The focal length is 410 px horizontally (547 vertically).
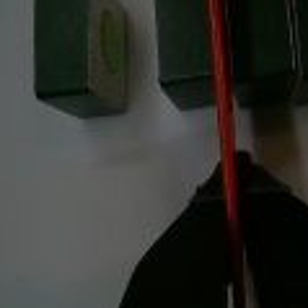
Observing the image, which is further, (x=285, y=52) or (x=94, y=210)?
(x=94, y=210)

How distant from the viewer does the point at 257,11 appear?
4.77 inches

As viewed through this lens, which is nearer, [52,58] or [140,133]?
[52,58]

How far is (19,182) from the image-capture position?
0.597 feet

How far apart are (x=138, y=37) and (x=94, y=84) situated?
38 millimetres

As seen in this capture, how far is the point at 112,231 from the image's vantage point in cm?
16.9

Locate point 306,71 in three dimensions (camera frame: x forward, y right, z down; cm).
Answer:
(11.6, 4.5, -1.9)

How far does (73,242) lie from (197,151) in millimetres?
58

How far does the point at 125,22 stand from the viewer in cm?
16.8

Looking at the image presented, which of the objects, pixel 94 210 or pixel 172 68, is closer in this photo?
pixel 172 68

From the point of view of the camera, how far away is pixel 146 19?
16.8cm

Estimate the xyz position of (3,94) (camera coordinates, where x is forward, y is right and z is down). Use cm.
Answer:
(18.6, -6.3, -1.9)

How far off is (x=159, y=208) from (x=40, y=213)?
5.1cm

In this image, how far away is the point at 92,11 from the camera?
0.138 meters

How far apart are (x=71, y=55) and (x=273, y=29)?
0.065 m

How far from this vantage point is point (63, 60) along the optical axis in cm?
13.8

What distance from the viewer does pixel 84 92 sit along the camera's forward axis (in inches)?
5.37

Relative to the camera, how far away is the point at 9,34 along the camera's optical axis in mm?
187

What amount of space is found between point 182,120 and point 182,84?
3.5 centimetres

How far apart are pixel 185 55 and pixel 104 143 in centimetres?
5.7

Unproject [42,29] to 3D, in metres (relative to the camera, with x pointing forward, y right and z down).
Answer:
(0.140, -0.036, -0.031)
